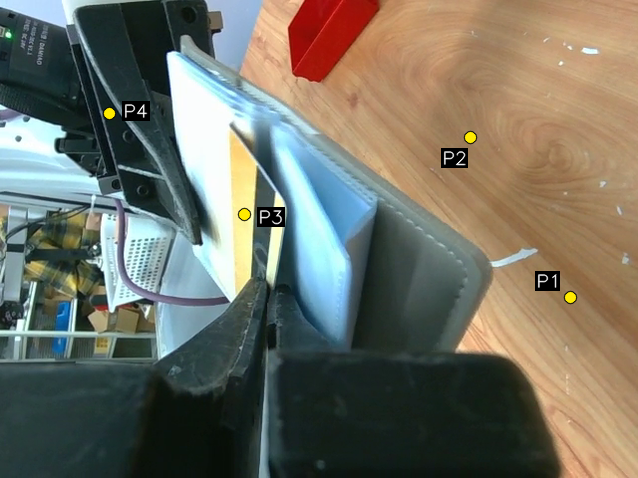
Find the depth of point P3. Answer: ~6 in.
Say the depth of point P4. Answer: ~8 in.
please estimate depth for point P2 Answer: ~11 in.
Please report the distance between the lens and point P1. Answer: ~8 in.
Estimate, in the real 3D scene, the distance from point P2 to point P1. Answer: ~4 in.
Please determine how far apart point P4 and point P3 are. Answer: ~5 in.
